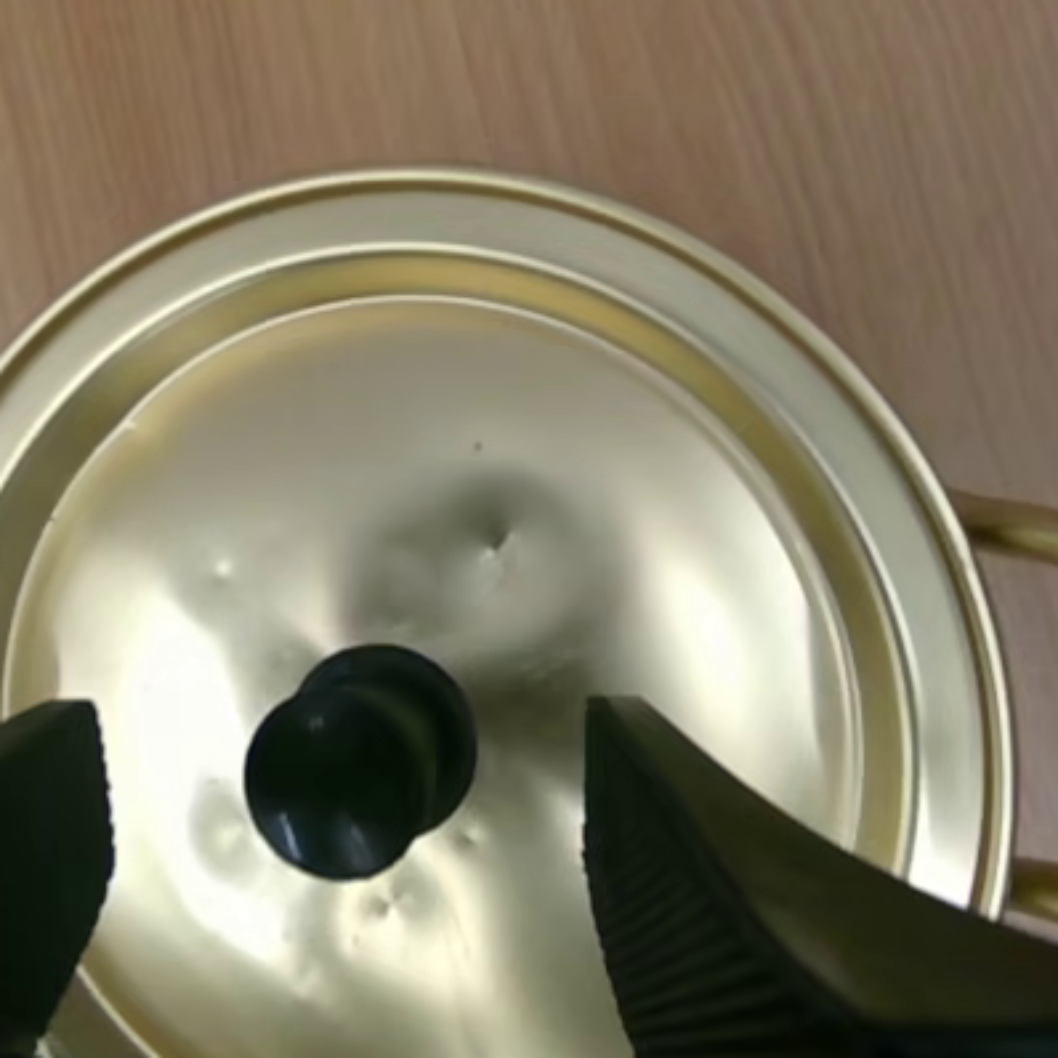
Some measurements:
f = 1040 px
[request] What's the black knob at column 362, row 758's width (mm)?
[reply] Around 23 mm, I'd say.
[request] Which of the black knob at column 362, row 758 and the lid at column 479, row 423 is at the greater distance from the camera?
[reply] Looks like the lid.
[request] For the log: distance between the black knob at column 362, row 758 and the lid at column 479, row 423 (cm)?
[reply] My estimate is 5.2 cm.
